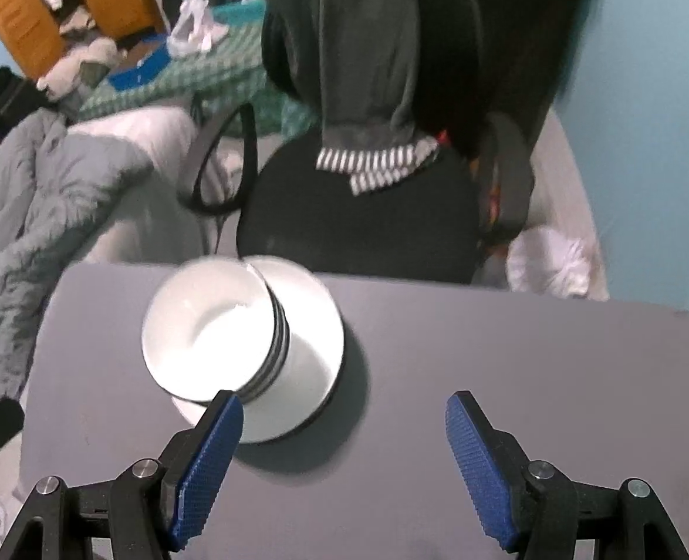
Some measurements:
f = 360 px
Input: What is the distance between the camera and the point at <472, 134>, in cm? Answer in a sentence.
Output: The distance from the camera to the point at <472, 134> is 73.5 cm.
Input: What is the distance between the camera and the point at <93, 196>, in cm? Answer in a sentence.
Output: The distance from the camera to the point at <93, 196> is 74.0 cm.
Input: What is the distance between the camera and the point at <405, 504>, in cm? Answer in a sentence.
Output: The distance from the camera to the point at <405, 504> is 27.9 cm.
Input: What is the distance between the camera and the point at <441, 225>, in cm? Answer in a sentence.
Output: The distance from the camera to the point at <441, 225> is 66.0 cm.
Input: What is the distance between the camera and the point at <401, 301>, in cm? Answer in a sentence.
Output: The distance from the camera to the point at <401, 301> is 36.7 cm.
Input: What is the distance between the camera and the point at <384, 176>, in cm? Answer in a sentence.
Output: The distance from the camera to the point at <384, 176> is 71.0 cm.
